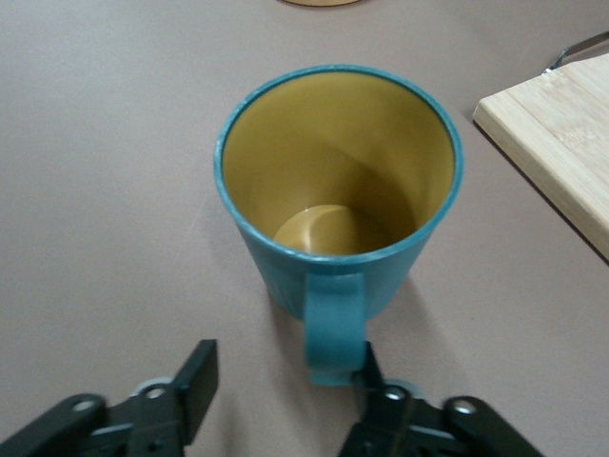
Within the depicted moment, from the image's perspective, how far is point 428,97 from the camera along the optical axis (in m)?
0.135

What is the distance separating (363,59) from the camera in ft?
0.953

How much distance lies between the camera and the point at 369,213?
0.706 feet

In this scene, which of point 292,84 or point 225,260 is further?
point 225,260

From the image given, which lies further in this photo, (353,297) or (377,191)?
(377,191)

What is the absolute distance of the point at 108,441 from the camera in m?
0.102

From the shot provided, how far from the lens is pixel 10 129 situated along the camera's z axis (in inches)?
10.59

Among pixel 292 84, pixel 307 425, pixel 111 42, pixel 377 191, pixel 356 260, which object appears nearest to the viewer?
pixel 356 260

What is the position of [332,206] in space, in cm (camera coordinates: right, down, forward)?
(1.5, -1.6, 21.9)

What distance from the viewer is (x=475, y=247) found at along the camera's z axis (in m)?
0.209

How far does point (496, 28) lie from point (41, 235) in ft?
1.219

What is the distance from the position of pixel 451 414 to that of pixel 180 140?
23.2 centimetres

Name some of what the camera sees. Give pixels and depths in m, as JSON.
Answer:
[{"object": "cup", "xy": [339, 190], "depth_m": 0.207}, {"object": "handle", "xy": [334, 328], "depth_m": 0.106}]

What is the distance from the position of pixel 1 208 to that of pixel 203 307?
15.5 centimetres

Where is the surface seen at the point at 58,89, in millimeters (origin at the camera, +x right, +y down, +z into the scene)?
(-196, -112, 288)

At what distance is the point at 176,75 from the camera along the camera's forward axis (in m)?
0.290

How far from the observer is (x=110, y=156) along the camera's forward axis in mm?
253

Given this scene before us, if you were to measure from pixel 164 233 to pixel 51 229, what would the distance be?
72 millimetres
